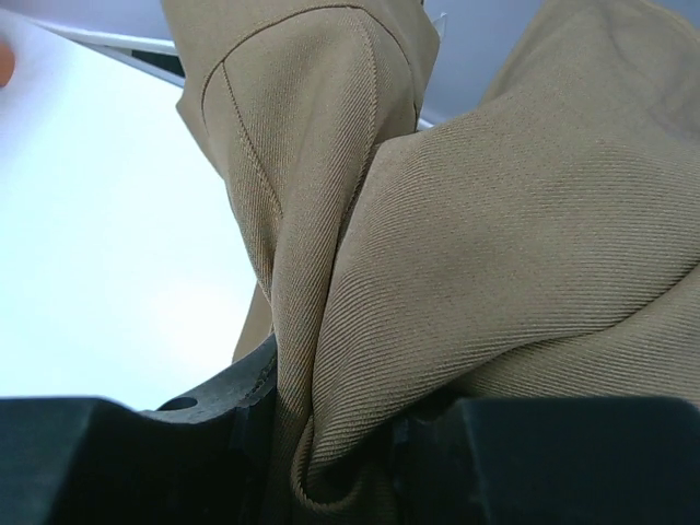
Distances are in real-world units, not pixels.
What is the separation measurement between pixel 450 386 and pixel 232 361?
0.286 metres

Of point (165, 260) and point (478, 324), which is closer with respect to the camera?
point (478, 324)

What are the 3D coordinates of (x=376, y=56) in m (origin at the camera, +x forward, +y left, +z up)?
(0.097, -0.006, 0.047)

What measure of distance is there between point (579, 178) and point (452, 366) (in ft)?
0.137

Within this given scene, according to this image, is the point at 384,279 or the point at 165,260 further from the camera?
the point at 165,260

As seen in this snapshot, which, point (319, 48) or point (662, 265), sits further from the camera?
point (319, 48)

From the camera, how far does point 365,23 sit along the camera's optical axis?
9.9cm

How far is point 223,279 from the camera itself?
1.192 ft

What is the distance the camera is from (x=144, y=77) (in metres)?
0.469

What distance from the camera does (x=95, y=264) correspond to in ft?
1.274

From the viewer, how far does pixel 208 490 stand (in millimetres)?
56

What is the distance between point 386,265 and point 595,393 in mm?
41

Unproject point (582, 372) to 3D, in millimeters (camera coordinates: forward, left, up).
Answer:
(72, -39, -18)

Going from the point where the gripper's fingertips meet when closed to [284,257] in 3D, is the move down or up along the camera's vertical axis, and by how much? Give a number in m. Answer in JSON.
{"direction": "up", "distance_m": 0.021}

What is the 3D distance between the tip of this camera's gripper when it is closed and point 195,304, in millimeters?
244

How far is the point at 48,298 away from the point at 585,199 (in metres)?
0.440

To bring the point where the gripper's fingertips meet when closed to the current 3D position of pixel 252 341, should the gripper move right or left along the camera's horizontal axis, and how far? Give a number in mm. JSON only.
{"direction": "left", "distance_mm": 72}

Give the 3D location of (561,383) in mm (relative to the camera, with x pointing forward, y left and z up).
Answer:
(73, -35, -20)

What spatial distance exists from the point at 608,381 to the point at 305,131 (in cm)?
7.9

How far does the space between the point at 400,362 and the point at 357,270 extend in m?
0.018

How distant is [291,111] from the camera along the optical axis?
0.343 ft

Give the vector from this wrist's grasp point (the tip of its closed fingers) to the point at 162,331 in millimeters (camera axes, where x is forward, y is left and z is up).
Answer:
(204, 151, -35)

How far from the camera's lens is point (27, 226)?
1.365 feet

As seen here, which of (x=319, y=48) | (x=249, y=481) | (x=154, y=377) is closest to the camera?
(x=249, y=481)

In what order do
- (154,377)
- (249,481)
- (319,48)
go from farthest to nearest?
(154,377), (319,48), (249,481)

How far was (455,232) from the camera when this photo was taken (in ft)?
0.257

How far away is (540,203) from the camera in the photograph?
0.255 feet
